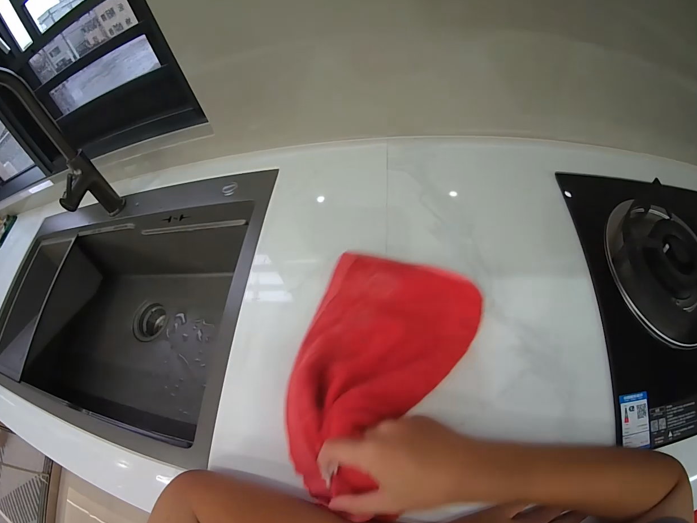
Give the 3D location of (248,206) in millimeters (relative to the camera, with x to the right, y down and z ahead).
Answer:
(-160, -90, 540)

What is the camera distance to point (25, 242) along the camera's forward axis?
2.238 feet

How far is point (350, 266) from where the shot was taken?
40.4 centimetres

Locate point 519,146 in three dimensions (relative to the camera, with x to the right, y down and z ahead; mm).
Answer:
(286, -194, 506)

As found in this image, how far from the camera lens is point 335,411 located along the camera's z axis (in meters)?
0.285

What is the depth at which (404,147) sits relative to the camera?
1.757 feet

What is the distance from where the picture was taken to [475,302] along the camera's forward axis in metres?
0.353

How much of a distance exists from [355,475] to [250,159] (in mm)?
536

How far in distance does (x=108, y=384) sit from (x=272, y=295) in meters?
0.591

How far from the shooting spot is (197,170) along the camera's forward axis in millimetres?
615

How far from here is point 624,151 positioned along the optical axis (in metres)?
0.482

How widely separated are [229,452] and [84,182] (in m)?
0.552

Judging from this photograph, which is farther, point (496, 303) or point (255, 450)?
point (496, 303)

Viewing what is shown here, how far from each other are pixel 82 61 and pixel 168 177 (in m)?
0.361

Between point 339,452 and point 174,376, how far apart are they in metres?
0.543

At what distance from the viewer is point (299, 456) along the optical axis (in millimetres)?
281

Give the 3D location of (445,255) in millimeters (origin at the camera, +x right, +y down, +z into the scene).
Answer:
(119, -8, 414)

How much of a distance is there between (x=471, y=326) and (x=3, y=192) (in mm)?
1581

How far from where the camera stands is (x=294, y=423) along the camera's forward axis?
29.4 cm
